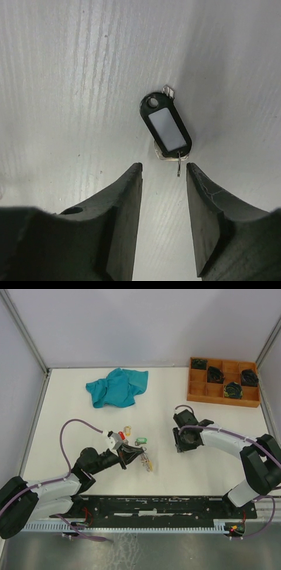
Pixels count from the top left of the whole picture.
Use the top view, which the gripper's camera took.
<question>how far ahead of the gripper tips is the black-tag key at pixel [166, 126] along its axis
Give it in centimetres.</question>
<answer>Around 2 centimetres.</answer>
